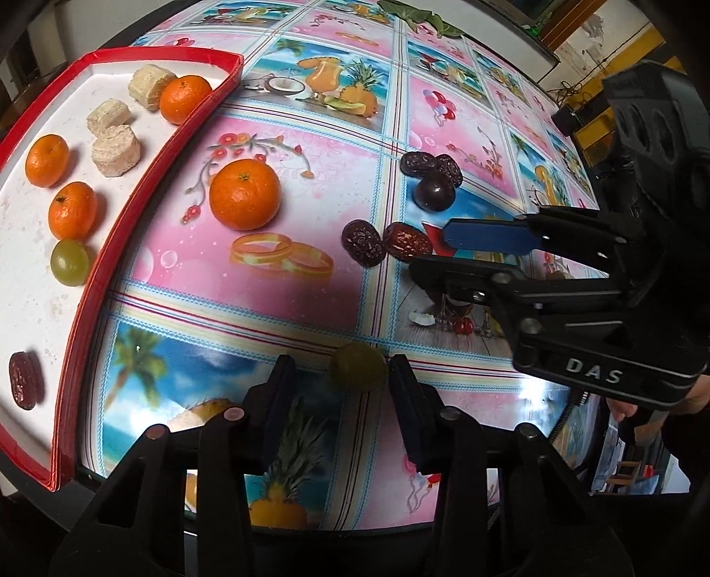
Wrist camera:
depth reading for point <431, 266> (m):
0.120
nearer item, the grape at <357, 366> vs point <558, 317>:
point <558, 317>
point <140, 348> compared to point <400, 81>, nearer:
point <140, 348>
